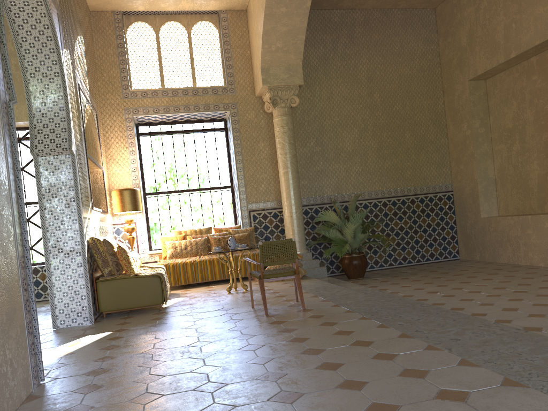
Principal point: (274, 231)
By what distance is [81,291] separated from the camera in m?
8.59

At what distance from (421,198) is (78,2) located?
11.3 m

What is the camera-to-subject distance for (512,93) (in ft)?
44.2

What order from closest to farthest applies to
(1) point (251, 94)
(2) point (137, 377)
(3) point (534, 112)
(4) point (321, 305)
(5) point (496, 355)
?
(5) point (496, 355)
(2) point (137, 377)
(4) point (321, 305)
(3) point (534, 112)
(1) point (251, 94)

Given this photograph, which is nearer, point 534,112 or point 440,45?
point 534,112

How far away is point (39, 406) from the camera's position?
4475mm

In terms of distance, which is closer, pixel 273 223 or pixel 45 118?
pixel 45 118

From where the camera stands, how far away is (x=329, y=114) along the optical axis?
1486cm

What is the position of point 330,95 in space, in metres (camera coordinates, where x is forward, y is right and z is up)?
(14.86, 1.79, 4.28)

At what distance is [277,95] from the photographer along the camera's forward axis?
1349cm

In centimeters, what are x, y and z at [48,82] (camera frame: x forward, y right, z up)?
(841, -401, 265)

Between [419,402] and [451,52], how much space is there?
556 inches

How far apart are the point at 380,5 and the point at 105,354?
1358 cm

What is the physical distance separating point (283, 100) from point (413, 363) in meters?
10.4

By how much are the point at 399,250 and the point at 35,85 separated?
37.0 feet

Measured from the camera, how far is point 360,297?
850cm

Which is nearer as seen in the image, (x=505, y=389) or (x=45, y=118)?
(x=505, y=389)

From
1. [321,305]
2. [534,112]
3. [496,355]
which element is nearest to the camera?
[496,355]

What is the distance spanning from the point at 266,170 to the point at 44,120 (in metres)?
7.12

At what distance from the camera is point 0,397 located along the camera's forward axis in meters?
4.10

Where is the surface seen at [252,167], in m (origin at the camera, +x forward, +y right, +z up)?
(14.34, -0.66, 1.94)

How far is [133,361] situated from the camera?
575 centimetres

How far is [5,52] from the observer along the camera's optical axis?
5.21 meters
